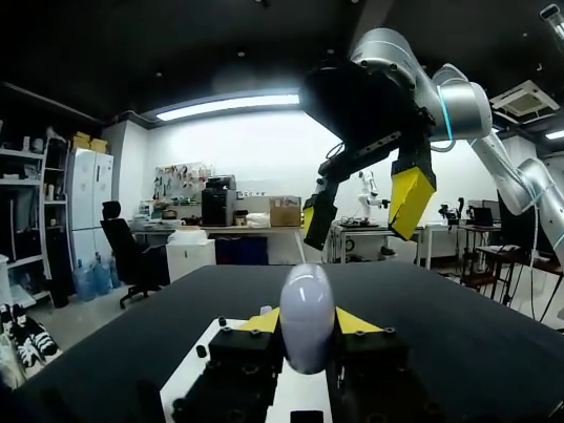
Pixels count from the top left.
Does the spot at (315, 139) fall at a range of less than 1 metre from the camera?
No.

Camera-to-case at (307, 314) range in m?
0.09 metres.

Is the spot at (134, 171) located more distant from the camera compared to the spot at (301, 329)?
Yes.

